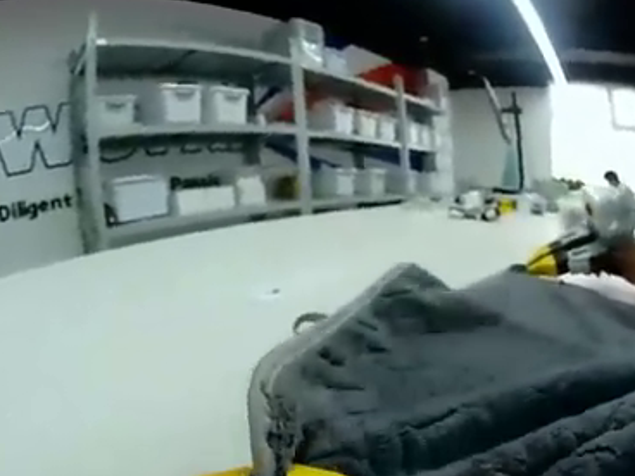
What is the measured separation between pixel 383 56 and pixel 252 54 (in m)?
2.94

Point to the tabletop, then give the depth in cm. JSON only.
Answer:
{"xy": [47, 392], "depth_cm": 18.9}

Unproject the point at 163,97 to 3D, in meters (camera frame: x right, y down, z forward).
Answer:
(-0.831, -0.835, 1.851)

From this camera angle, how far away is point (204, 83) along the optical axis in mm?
2670

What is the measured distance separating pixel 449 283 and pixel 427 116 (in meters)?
4.94

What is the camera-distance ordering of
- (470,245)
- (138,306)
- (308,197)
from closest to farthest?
(138,306) < (470,245) < (308,197)

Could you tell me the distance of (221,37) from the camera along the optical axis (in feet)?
9.25

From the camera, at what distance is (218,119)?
2.13 metres

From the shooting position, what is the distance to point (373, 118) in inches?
133.30

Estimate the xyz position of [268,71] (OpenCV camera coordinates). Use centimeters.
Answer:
(-34.1, -134.8, 271.4)

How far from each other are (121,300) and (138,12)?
2865 mm

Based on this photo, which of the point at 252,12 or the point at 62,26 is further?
the point at 252,12

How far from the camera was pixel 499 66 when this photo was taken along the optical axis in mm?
4691

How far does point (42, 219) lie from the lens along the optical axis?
188.7cm

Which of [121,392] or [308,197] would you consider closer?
[121,392]

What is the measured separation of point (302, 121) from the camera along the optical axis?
261.7cm

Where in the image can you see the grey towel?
[530,392]

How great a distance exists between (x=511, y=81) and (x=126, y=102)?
19.302 feet

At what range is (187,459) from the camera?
145 mm
